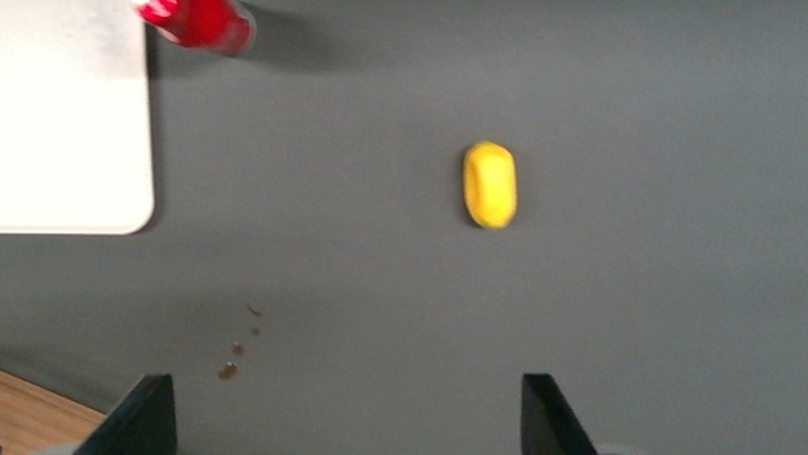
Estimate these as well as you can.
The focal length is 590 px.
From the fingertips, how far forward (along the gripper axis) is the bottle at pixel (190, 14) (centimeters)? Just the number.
27.2
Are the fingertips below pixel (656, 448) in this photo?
no
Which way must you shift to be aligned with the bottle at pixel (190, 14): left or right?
left
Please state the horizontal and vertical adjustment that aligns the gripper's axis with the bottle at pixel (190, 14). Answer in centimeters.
12.2 left and 13.7 up
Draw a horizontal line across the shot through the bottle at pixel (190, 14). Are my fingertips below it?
yes
